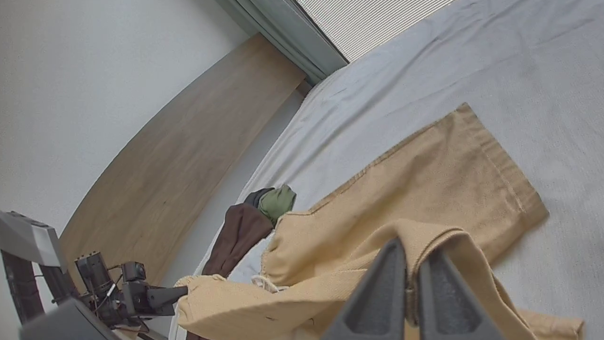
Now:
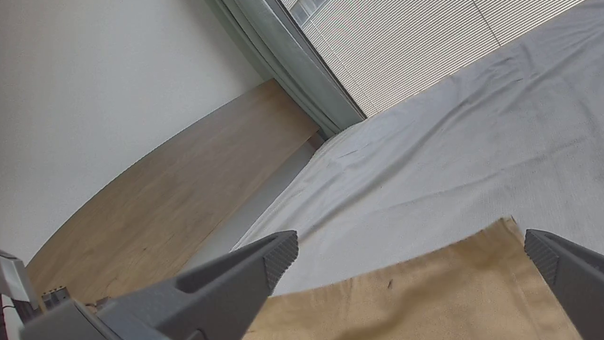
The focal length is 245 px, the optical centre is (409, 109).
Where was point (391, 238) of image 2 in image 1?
[387, 133]
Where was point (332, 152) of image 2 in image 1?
[323, 93]
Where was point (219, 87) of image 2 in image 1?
[209, 46]
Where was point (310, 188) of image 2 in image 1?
[309, 123]
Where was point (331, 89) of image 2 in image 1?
[315, 37]
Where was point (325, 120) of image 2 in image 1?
[311, 67]
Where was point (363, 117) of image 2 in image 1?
[346, 61]
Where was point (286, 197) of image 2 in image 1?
[286, 136]
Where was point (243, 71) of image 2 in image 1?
[229, 28]
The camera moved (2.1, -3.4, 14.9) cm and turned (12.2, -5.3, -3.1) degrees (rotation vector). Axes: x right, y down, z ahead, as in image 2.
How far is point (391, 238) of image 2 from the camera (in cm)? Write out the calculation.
Same point in image 1: (387, 133)
Lens distortion: too large to triangulate
Estimated depth ~ 33.0 cm
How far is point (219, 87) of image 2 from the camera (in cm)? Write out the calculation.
Same point in image 1: (209, 46)
Lens distortion: too large to triangulate
Estimated depth ~ 103.5 cm
